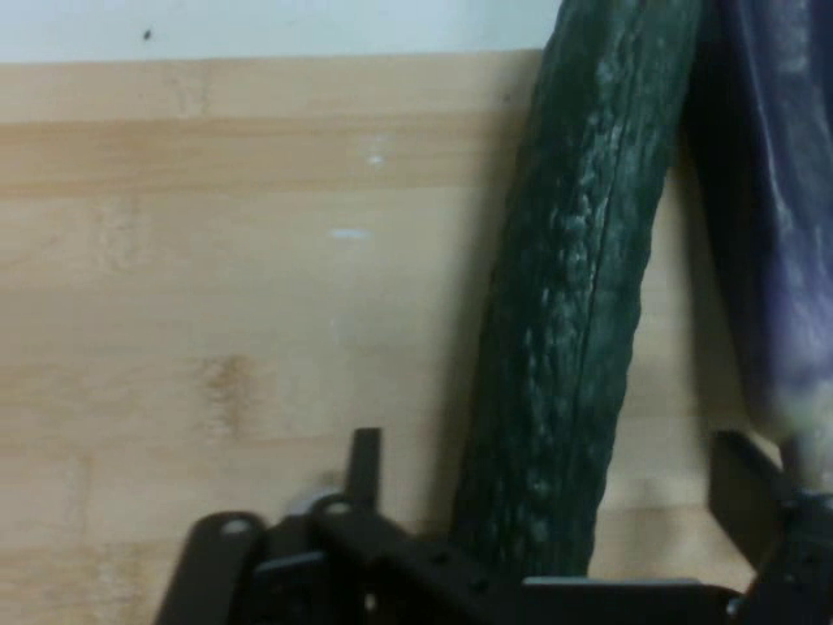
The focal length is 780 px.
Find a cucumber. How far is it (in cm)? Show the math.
Pixel: (596, 143)
Edges: (495, 265), (639, 294)
Span in pixels = √((639 − 495)² + (294 − 265)²) = 147 px
Real span ≈ 3.3 cm
Distance = focal length × real span ÷ span in pixels = 780 × 3.3 ÷ 147 = 17.5 cm
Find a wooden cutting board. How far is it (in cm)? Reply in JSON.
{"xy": [247, 246], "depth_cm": 20.7}
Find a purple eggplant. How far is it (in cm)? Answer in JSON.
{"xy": [759, 107], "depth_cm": 19.1}
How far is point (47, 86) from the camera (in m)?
0.215
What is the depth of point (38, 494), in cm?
18.9
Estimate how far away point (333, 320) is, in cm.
20.3
